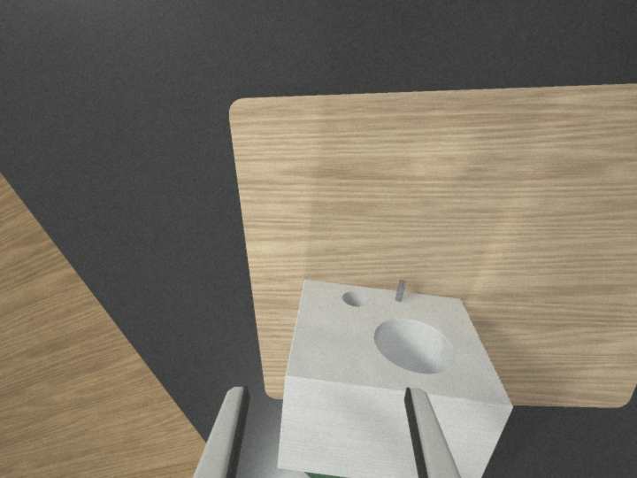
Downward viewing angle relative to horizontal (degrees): 65
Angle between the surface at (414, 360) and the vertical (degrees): 64
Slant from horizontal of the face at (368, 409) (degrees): 0
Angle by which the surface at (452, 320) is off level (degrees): 90
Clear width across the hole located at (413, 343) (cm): 4
